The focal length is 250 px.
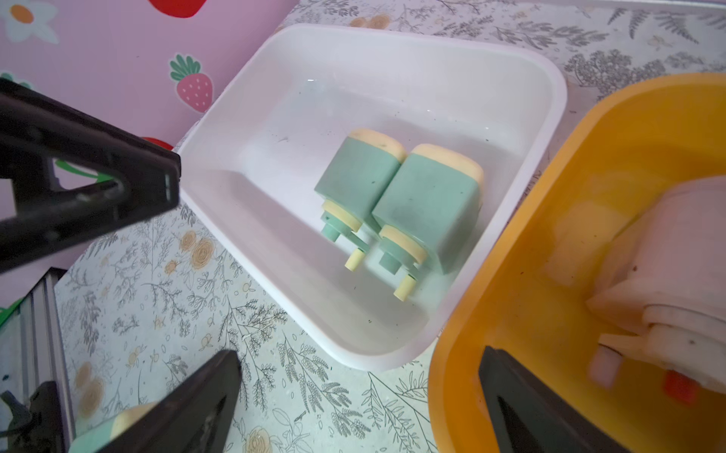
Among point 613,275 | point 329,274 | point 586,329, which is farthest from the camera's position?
point 329,274

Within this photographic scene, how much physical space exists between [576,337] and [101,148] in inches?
10.45

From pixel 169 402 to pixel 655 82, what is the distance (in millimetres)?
267

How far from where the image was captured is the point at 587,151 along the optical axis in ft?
0.548

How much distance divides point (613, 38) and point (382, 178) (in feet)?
0.902

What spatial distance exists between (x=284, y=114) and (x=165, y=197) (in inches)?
12.63

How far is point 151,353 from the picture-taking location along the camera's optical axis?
304 mm

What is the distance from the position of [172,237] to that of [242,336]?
0.204 m

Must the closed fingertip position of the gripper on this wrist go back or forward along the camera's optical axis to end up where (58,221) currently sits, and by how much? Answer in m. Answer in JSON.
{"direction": "back", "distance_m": 0.017}

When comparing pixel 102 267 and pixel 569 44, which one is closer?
pixel 569 44

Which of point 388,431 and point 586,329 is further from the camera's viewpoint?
point 388,431

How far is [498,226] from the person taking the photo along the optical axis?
150mm

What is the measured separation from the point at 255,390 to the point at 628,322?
0.939 feet

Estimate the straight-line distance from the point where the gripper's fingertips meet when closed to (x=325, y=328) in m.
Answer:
0.079

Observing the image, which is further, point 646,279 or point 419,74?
point 419,74

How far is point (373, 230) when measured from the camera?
0.661ft

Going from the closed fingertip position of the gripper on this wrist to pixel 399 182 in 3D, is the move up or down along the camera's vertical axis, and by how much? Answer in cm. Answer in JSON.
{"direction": "up", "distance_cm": 7.6}

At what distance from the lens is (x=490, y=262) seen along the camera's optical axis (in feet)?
0.469

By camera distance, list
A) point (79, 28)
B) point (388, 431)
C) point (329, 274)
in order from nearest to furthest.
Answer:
point (388, 431) → point (329, 274) → point (79, 28)

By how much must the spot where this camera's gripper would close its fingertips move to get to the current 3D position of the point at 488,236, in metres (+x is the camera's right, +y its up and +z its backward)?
(0.076, 0.043, -0.054)

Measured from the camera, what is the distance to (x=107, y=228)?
0.086 m

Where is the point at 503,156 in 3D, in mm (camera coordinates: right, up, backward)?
(136, 58, -238)

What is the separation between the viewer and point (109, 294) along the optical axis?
373mm

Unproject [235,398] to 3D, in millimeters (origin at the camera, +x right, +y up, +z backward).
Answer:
(-45, -60, -92)

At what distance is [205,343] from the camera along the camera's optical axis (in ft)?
0.921

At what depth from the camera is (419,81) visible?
27.0 cm

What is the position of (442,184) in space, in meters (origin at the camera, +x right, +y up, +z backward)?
(0.054, 0.022, -0.163)
